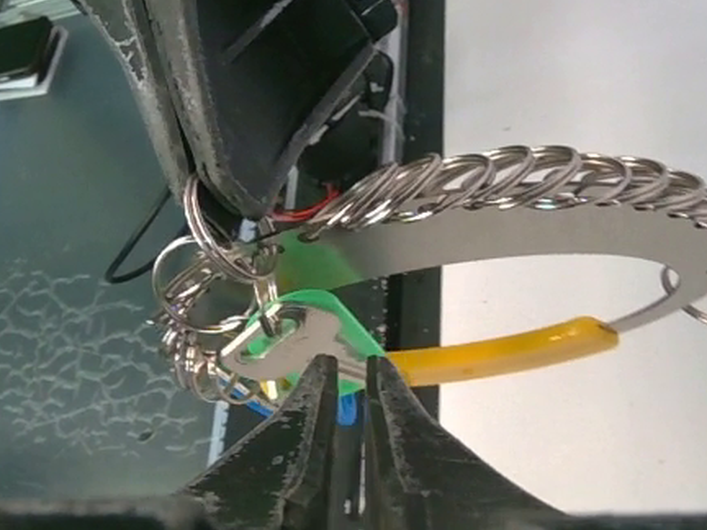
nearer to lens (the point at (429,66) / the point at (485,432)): the point at (485,432)
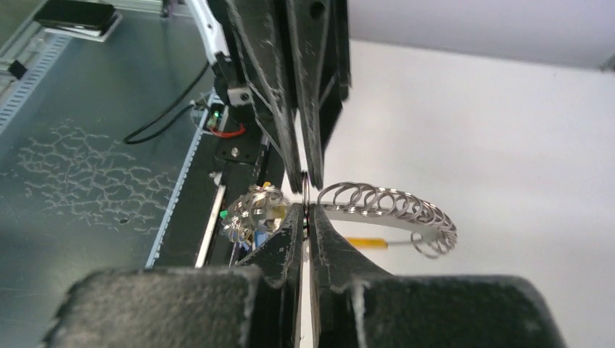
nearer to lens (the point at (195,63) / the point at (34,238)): the point at (34,238)
